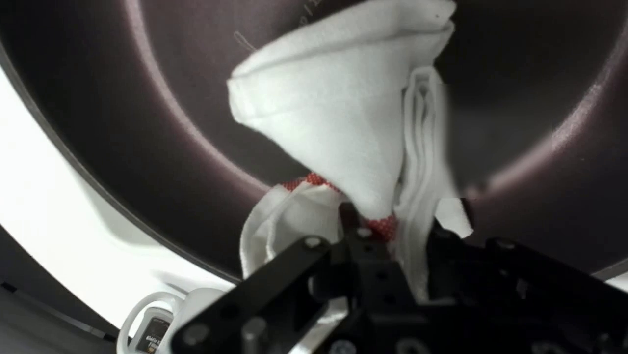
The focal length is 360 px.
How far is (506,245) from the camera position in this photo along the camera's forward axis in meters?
0.123

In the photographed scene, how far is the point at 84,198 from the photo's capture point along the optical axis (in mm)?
300

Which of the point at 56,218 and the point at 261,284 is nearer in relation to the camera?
the point at 261,284

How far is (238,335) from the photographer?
0.282 ft

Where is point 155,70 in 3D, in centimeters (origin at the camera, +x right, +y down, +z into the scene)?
(-9.3, -6.3, 20.9)

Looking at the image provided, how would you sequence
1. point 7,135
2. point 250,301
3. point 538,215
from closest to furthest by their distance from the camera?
point 250,301 → point 538,215 → point 7,135

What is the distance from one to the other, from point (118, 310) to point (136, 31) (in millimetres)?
389

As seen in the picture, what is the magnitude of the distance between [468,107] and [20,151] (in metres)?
0.347

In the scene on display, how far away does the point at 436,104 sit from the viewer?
0.469ft

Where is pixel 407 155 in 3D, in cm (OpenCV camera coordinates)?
(3.7, -0.9, 14.4)

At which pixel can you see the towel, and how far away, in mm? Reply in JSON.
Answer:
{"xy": [334, 103], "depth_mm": 142}

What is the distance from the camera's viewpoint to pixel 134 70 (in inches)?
8.18

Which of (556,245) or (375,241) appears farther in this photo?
(556,245)

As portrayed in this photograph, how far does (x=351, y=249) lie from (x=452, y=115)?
10.7cm

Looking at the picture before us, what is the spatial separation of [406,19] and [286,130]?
6.3 centimetres

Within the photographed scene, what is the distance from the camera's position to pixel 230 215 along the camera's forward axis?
244 millimetres

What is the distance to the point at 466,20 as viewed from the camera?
0.520 feet

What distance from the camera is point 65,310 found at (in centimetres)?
106.5
